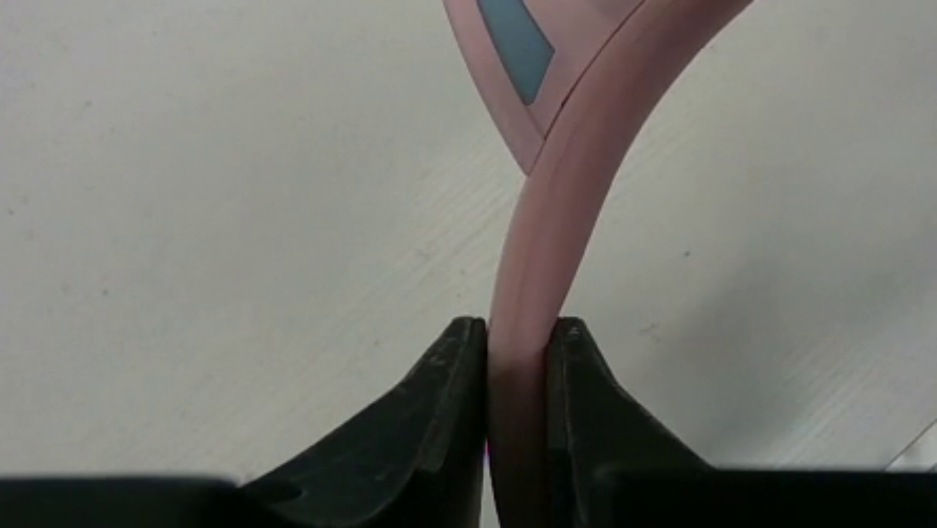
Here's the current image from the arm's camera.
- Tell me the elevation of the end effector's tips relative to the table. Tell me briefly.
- I'd estimate 0.226 metres.
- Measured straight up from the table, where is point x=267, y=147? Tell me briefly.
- Its height is 0.000 metres.
